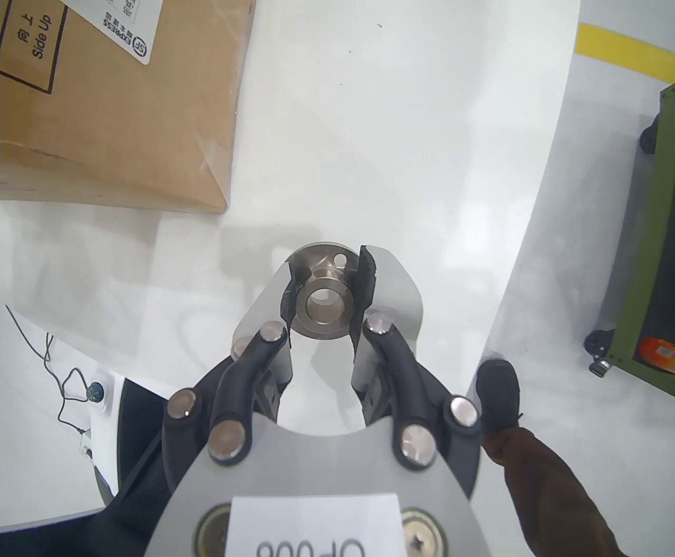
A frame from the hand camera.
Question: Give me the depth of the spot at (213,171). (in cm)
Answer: 15.4

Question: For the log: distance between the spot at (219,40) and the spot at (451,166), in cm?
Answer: 15.2

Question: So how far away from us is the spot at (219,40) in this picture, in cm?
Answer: 13.6

